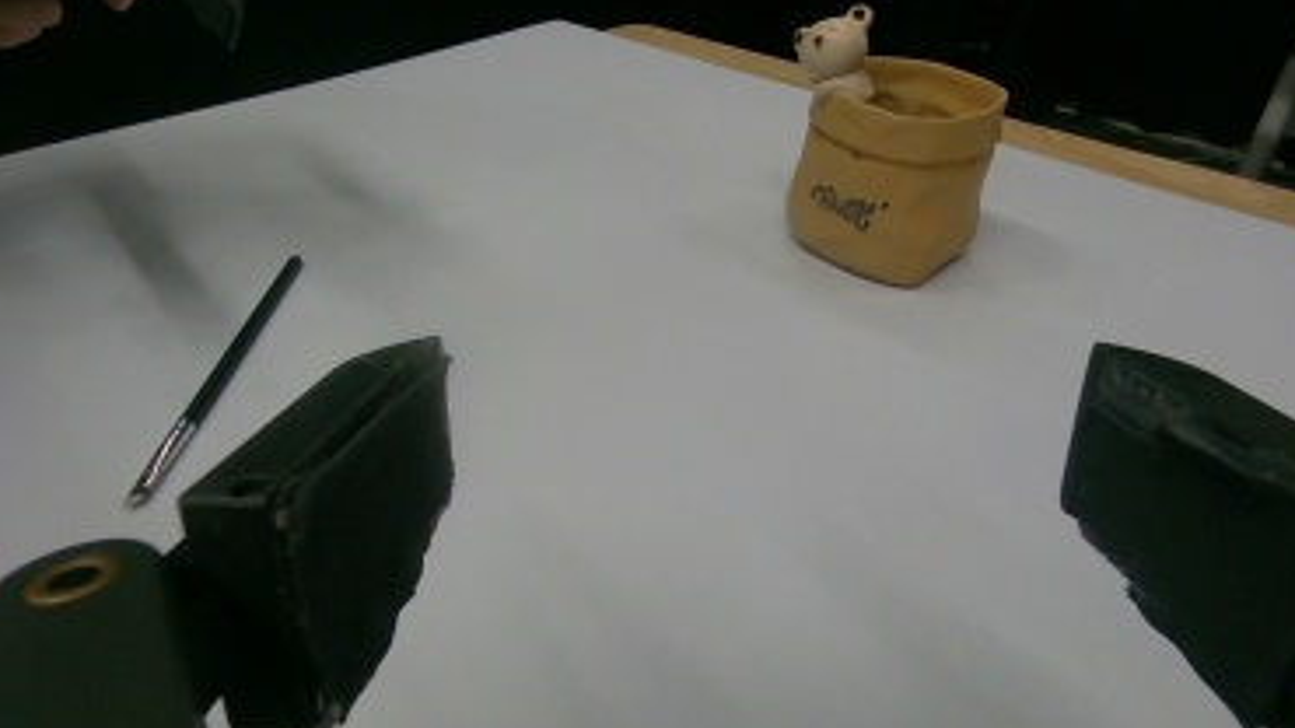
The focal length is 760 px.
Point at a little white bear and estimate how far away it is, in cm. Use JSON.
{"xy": [834, 40], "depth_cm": 29.9}
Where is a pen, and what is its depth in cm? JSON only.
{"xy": [232, 358], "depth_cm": 29.5}
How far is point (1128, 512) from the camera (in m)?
0.085
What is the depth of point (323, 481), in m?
0.065
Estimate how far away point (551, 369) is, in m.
0.293
